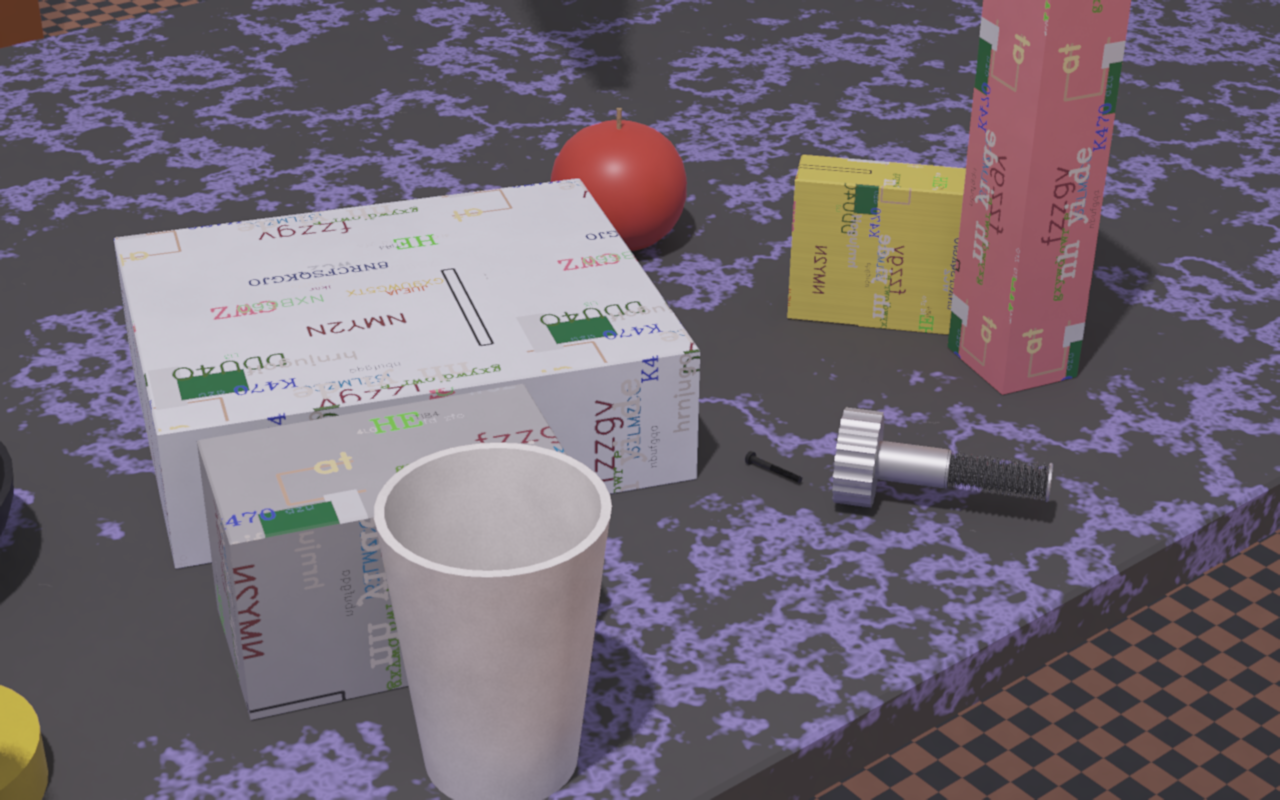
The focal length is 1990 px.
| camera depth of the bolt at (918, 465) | 78.5 centimeters |
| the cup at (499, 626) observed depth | 60.0 centimeters |
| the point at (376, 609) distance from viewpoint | 68.0 centimeters |
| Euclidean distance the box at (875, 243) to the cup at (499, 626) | 36.7 centimeters |
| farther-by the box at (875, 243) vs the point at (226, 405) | 15.9 centimeters |
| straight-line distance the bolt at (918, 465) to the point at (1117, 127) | 42.1 centimeters |
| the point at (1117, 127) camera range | 113.0 centimeters |
